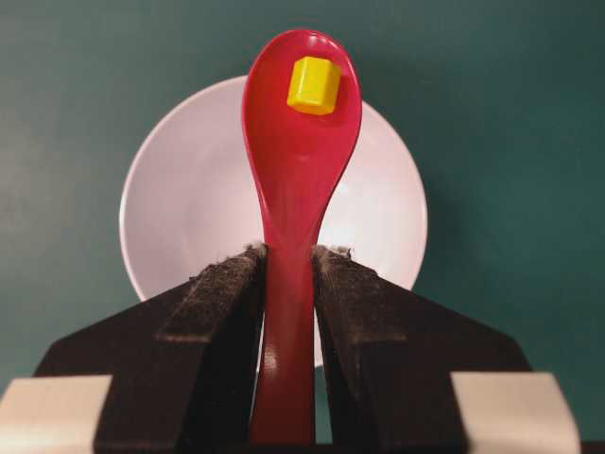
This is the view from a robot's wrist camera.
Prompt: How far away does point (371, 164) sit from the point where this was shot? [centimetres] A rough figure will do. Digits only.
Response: 34

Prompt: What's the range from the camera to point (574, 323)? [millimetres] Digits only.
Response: 371

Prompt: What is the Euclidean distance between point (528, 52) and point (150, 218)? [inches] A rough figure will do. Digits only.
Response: 11

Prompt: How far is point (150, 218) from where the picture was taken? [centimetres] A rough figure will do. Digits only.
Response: 33

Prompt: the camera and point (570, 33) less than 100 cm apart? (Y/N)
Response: Y

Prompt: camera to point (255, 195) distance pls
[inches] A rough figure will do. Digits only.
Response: 14

